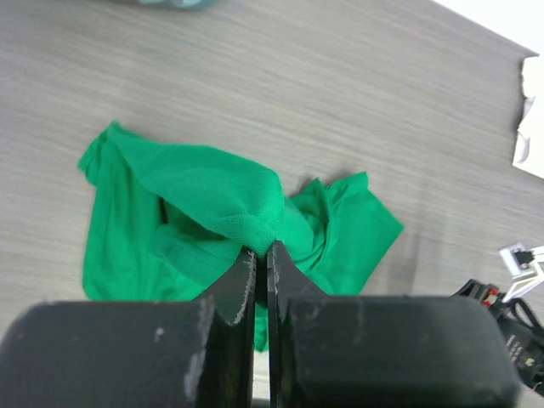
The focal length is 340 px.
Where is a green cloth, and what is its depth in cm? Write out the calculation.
Location: (341, 238)
Endpoints: (93, 211), (391, 214)
Span in the image = √((391 - 93)² + (214 - 211)²) = 298 px
True span ≈ 43.3 cm
Distance = focal length · true span / span in the image = 340 · 43.3 / 298 = 49.4 cm
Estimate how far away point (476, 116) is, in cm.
60.7
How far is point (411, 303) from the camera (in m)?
0.03
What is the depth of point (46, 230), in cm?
40.1
